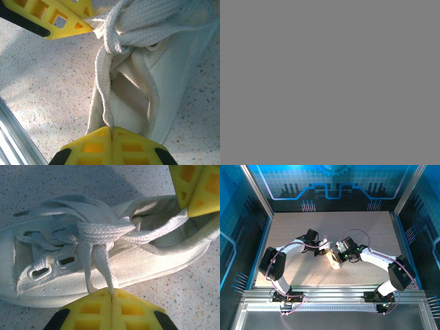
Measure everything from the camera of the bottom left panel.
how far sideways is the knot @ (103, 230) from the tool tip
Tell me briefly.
Approximately 5 mm to the left.
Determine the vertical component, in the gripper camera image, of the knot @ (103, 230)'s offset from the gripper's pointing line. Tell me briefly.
48 mm up in the wrist view.
